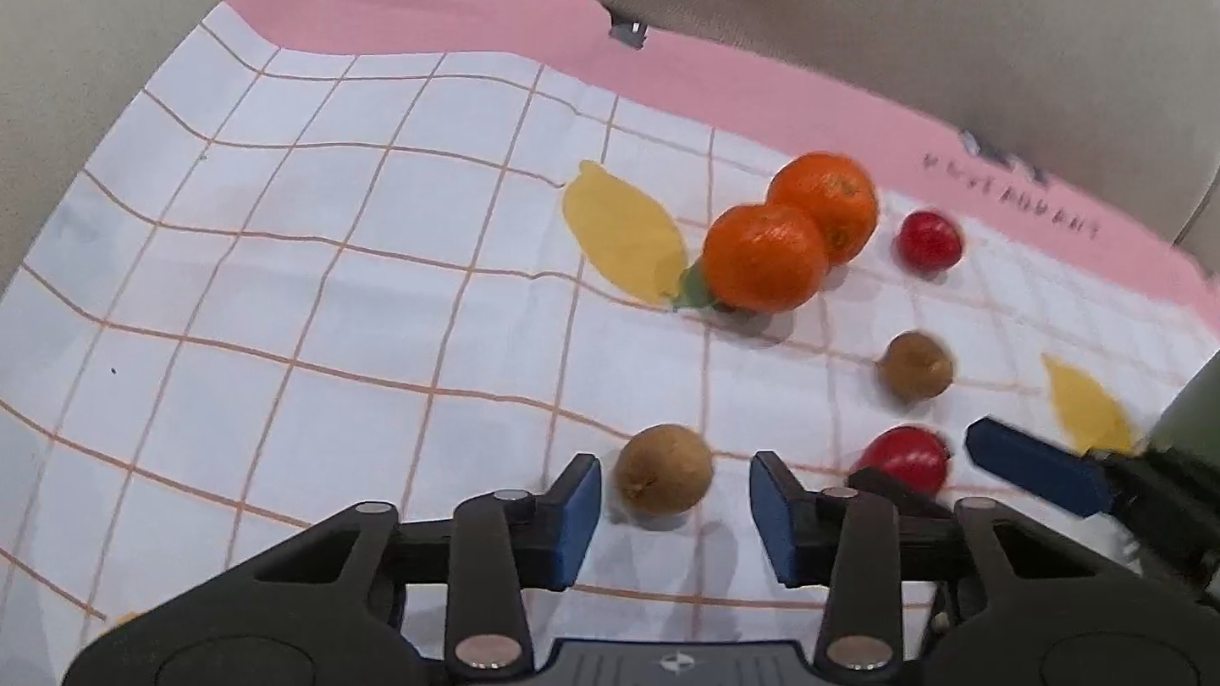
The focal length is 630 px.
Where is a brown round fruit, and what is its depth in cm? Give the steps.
Pixel: (665, 468)
Endpoints: (663, 424), (663, 515)
Apparent span = 515 - 424 = 91 px
Physical span ~ 2.5 cm
Depth = focal length * physical span / apparent span = 630 * 2.5 / 91 = 17.3 cm
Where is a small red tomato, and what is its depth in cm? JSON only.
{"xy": [910, 453], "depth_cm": 19.0}
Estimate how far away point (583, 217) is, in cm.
23.3
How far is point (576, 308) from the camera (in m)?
0.207
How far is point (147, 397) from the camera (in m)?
0.152
